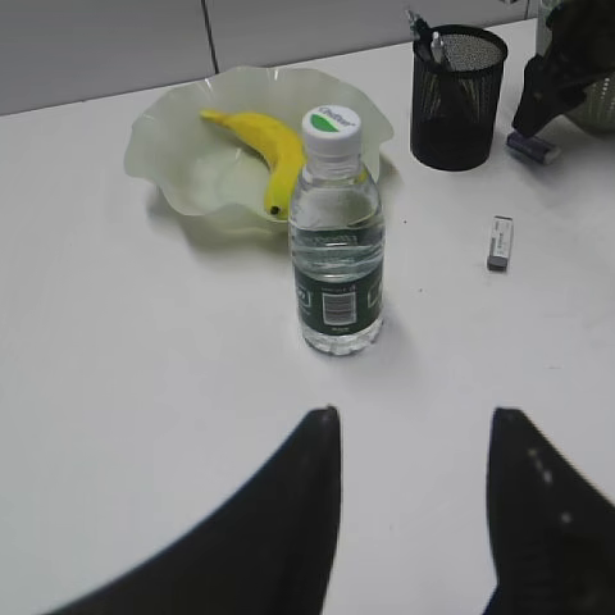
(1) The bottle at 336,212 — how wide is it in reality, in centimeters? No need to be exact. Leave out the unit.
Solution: 5
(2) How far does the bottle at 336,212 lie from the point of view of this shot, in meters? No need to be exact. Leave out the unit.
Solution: 0.35
